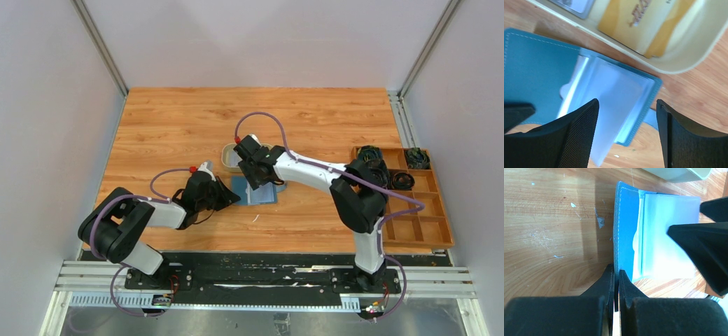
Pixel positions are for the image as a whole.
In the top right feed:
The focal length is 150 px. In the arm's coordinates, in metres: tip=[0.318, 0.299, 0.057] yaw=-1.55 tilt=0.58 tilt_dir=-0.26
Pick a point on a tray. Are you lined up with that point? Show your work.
Tray: pixel (710, 47)
Going straight down, the gripper lands at: (624, 93)
Offset right in the image ~ 0.074 m
Offset up in the image ~ 0.053 m
Image right, in the arm's axes = (cos(yaw), sin(yaw)) = (cos(-1.55), sin(-1.55)) = (0.021, -1.000)
Image up, in the arm's axes = (-sin(yaw), cos(yaw)) = (1.000, 0.021)
Move = offset right * image right + offset up * image up = 0.074 * (0.021, -1.000) + 0.053 * (1.000, 0.021) = (0.055, -0.073) m
Target = tip + move = (0.318, 0.299) + (0.055, -0.073) = (0.373, 0.226) m
Length of the move = sqrt(0.055**2 + (-0.073)**2) = 0.091 m
Lined up (within 0.02 m)? 0.091 >= 0.02, so no
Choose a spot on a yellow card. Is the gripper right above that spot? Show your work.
Yellow card: pixel (637, 25)
Going straight down, the gripper lands at: (624, 93)
Offset right in the image ~ 0.014 m
Offset up in the image ~ 0.074 m
Image right, in the arm's axes = (cos(yaw), sin(yaw)) = (cos(-1.55), sin(-1.55)) = (0.021, -1.000)
Image up, in the arm's axes = (-sin(yaw), cos(yaw)) = (1.000, 0.021)
Move = offset right * image right + offset up * image up = 0.014 * (0.021, -1.000) + 0.074 * (1.000, 0.021) = (0.074, -0.012) m
Target = tip + move = (0.318, 0.299) + (0.074, -0.012) = (0.392, 0.287) m
Length of the move = sqrt(0.074**2 + (-0.012)**2) = 0.075 m
Lined up (within 0.02 m)? 0.075 >= 0.02, so no
